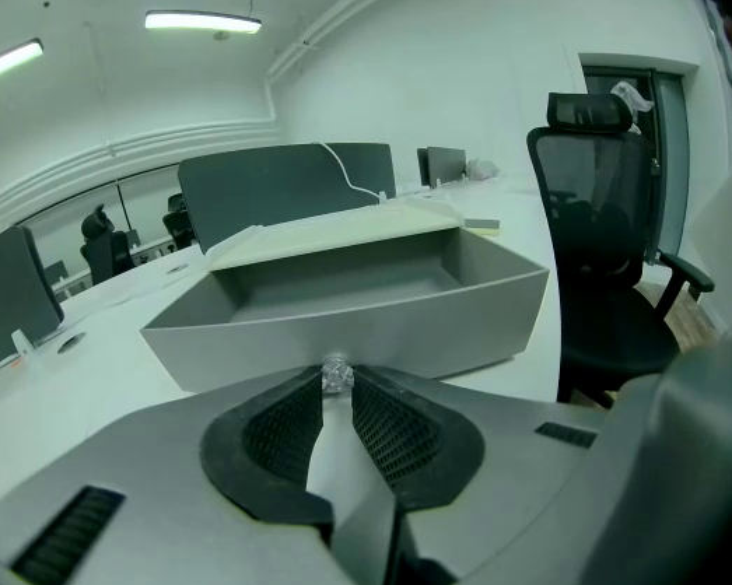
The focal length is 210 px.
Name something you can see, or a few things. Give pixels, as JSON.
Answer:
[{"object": "small clear knob", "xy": [338, 372]}]

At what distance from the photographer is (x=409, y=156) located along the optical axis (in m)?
2.03

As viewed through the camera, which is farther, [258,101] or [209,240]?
[258,101]

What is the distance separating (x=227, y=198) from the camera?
398 millimetres

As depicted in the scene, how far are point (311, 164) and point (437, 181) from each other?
0.93 metres

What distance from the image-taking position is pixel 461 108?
1.49 m

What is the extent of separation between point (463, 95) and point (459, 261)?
2311mm

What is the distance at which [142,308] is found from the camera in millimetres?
263

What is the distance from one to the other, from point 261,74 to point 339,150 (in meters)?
3.81

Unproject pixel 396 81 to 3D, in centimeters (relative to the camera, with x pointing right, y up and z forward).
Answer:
(41.4, 221.6, 161.9)

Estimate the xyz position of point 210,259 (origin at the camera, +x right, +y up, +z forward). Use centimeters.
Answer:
(-13.7, 2.6, 15.5)

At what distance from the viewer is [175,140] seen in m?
1.62

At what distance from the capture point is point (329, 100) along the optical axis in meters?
2.12

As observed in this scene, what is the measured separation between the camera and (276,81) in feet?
7.63

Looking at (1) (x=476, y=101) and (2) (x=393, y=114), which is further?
(2) (x=393, y=114)

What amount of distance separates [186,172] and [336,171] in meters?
0.45

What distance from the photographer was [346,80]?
1.85m

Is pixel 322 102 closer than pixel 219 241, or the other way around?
pixel 219 241
